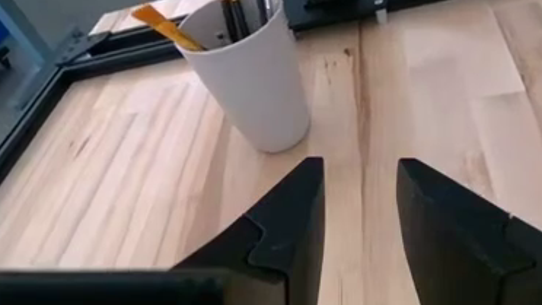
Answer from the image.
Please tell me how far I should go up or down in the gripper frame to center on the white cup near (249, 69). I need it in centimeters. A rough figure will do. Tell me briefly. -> It's 4cm down.
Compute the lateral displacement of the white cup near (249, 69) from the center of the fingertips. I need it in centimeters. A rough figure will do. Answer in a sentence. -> I need to move sideways to line up with the white cup near (249, 69), and the move is 6cm left.
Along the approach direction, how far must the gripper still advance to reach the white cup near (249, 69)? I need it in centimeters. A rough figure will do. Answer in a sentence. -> Measured along the approach axis, the fingertips are short of the white cup near (249, 69) by 23cm.
